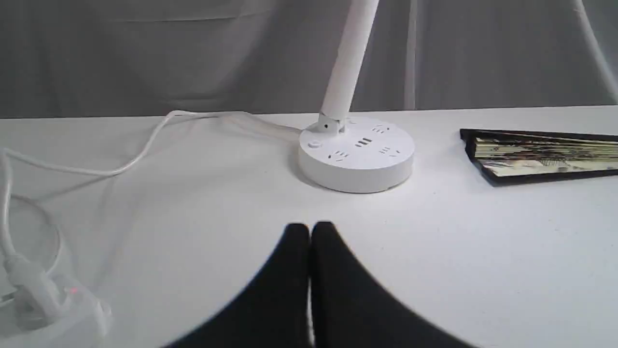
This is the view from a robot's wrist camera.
Tell which is farther away: the fan at (x=540, y=155) or the white plug at (x=33, y=295).
=> The fan.
depth of pixel (x=368, y=76)
I need it in metres.
=> Roughly 1.328 metres.
What's the range from the camera to pixel (x=22, y=235)? I need it in metres.
=> Roughly 0.433 metres.
